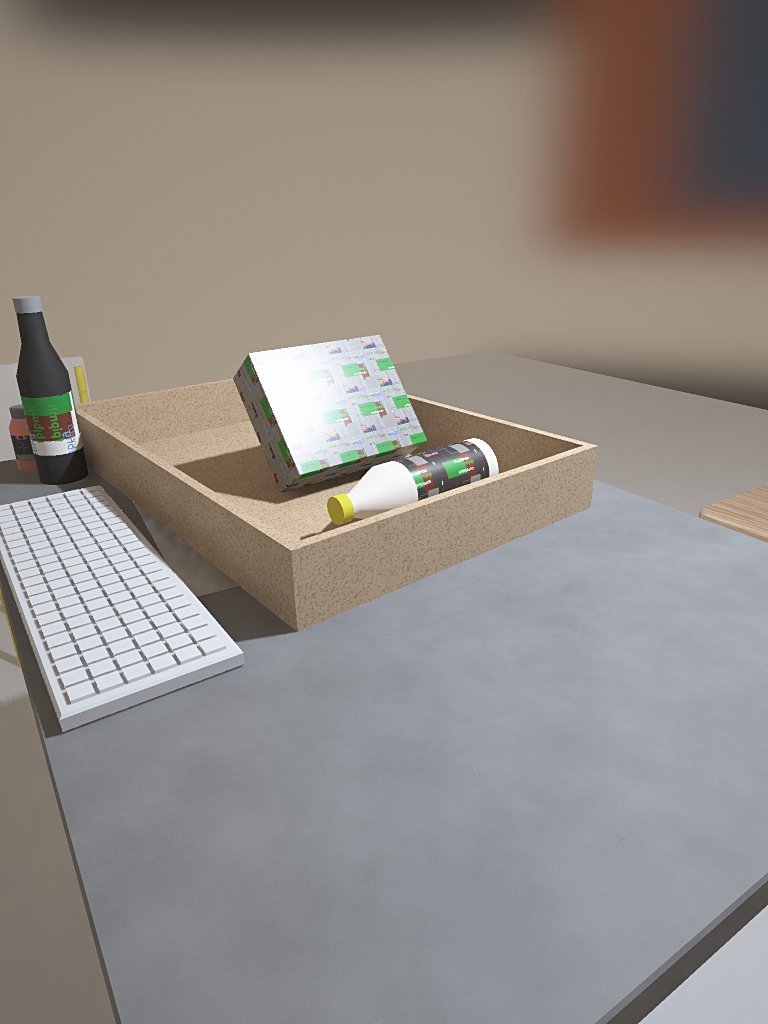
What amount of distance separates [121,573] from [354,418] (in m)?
0.354

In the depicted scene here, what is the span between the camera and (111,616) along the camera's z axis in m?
0.558

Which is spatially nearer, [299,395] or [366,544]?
[366,544]

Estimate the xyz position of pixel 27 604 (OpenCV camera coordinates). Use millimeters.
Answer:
(-304, 79, 583)

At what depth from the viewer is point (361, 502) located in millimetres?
704

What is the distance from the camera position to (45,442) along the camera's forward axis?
0.863 m

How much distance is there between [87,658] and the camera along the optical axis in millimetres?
504

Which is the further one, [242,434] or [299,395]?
[242,434]

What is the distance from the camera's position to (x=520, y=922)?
329mm

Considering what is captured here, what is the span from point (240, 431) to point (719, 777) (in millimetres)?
851

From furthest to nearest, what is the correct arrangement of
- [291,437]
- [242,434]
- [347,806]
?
[242,434]
[291,437]
[347,806]

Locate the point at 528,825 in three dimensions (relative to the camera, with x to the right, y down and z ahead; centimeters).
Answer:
(8.1, 17.5, 38.1)

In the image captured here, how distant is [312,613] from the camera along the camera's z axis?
567 mm

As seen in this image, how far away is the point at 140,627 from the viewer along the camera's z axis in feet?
1.776

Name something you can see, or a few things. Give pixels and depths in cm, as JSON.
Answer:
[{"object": "bottle", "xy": [414, 479], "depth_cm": 72.4}]

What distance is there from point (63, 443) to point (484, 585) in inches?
22.78

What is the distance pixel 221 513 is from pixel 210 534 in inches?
1.76

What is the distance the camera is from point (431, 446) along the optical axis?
3.173 ft
